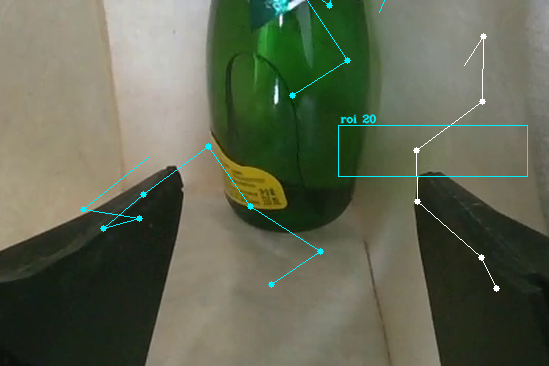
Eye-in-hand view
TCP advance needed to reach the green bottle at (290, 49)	3 inches
